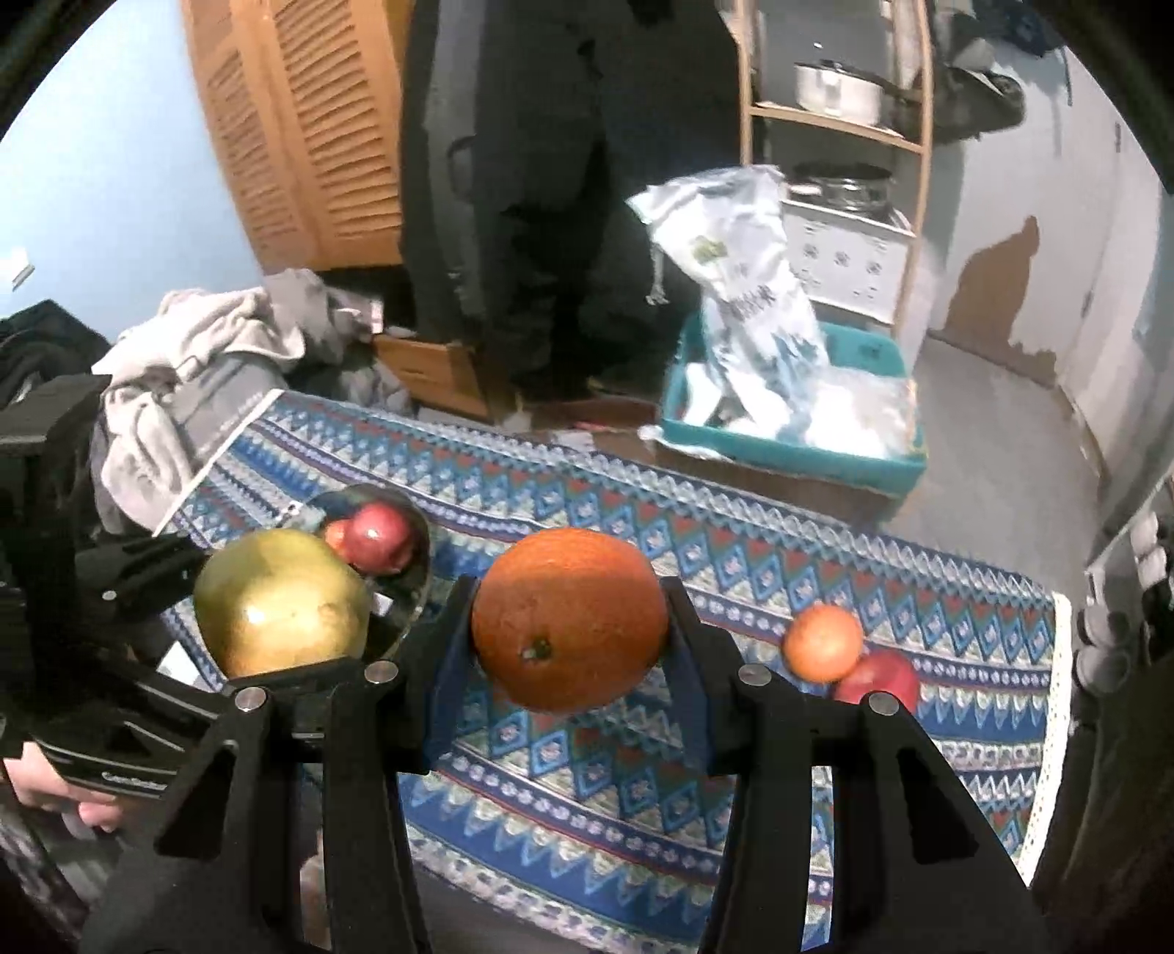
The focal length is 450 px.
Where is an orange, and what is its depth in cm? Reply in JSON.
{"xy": [569, 610], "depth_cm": 8.7}
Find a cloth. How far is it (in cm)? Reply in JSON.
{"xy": [580, 826], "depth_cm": 25.3}
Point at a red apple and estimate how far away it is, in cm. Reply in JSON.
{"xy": [882, 671], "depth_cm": 24.9}
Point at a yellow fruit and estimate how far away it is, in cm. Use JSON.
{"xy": [275, 597], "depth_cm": 12.8}
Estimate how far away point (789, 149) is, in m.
0.642
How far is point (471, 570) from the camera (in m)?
0.404
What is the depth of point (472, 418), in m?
1.082
